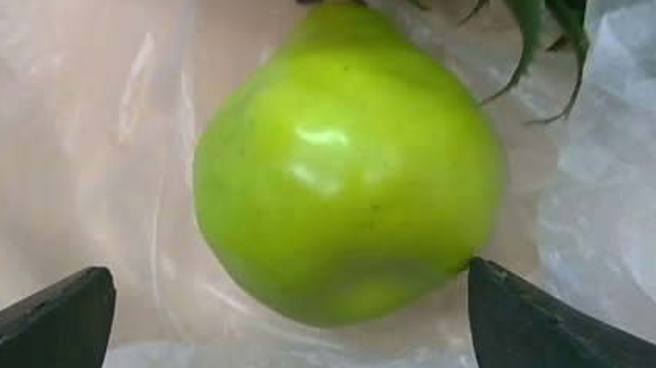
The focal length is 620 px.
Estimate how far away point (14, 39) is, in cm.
23.9
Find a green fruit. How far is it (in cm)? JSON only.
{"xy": [349, 168], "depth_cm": 12.5}
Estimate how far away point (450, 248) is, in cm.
13.8
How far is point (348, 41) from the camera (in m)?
0.14
